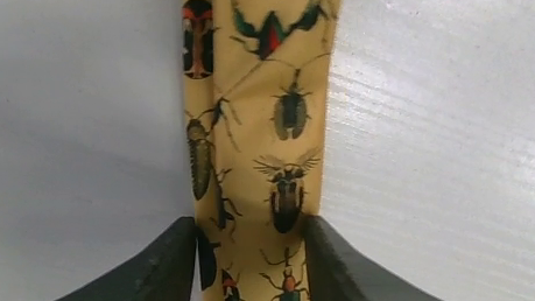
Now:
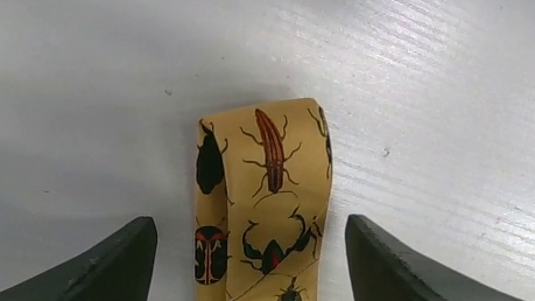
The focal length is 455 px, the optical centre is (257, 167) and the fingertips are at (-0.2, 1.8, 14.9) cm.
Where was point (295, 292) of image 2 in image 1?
[299, 95]
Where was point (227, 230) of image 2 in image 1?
out of view
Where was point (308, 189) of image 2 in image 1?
out of view
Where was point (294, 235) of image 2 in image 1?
[298, 5]
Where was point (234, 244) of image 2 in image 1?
[221, 8]
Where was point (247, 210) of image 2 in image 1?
out of view
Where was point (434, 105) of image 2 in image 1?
out of view
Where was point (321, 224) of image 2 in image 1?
[335, 0]
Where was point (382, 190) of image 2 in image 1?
out of view
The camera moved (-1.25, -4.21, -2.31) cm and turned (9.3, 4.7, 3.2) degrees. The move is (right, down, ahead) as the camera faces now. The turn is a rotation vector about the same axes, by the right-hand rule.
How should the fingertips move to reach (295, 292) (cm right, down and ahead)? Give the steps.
Same point in image 1: (299, 95)
Lens distortion: small
Without the rotation = (299, 95) rotated by (-9.3, -4.7, -3.2) degrees = (259, 168)
Disparity in y = 168 - 292 = -124 px
Pixels from centre = 168 - 167 = 1 px
Depth = (focal length * move down - pixels from centre * move ahead) / disparity = (455 * (-4.21) - 1 * (-2.31)) / (-124) = (-1915.55 - (-2.31)) / (-124) = -1913.24 / (-124) = 15.4 cm
Right of the camera = (x - centre x) * depth / focal length = (295 - 257) * 15.4 / 455 = 1.3 cm
Down from the camera = (y - centre y) * depth / focal length = (292 - 167) * 15.4 / 455 = 4.2 cm
From the fingertips = (right, down, depth) - fingertips = (1.3, 4.2, 15.4) - (-0.2, 1.8, 14.9) = (1.5, 2.4, 0.5) cm
Between the fingers? no
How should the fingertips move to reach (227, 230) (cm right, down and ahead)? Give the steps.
Same point in image 1: out of view, so can't triangulate
Depth by eye ≈ 14.6 cm
Right of the camera = (x - centre x) * depth / focal length = (227 - 257) * 14.6 / 455 = -1.0 cm
Down from the camera = (y - centre y) * depth / focal length = (230 - 167) * 14.6 / 455 = 2.0 cm
From the fingertips = (right, down, depth) - fingertips = (-1.0, 2.0, 14.6) - (-0.2, 1.8, 14.9) = (-0.8, 0.2, -0.3) cm
Between the fingers? yes
